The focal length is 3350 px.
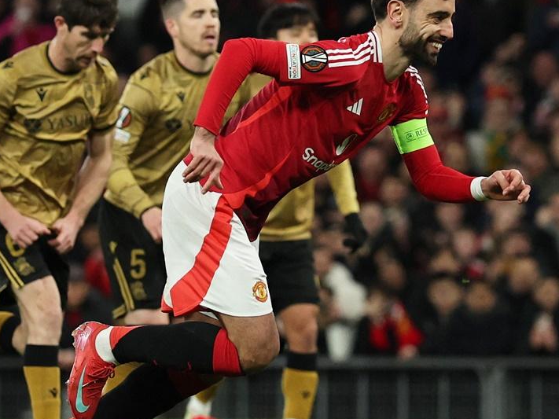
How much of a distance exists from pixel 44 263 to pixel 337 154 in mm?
4136

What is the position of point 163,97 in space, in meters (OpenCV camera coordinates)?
(-0.67, -0.64, 19.30)

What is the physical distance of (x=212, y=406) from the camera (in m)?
30.5

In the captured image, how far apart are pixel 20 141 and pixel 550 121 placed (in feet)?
50.6

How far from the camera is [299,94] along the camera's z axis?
14.2m

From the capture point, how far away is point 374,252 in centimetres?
3173

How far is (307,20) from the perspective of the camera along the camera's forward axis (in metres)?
20.2

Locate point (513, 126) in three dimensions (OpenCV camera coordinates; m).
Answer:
(2.39, -0.84, 34.21)

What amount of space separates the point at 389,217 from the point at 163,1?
1308 cm

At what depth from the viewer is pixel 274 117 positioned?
14.2 metres

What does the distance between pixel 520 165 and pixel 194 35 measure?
45.1 ft

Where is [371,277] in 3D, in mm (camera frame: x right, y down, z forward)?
(874, 642, 31868)

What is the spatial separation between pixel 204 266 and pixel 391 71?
125 centimetres

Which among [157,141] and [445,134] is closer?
[157,141]

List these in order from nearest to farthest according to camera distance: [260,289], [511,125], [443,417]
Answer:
[260,289] → [443,417] → [511,125]

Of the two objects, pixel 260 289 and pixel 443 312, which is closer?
pixel 260 289

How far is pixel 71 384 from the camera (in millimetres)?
13981

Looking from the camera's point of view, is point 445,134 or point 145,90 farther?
point 445,134

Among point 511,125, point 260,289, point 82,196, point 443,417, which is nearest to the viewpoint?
point 260,289

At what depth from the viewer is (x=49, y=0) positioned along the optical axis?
134 ft

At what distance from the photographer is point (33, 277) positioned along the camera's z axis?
18086 millimetres

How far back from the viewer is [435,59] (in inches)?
562

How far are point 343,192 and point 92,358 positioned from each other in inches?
262
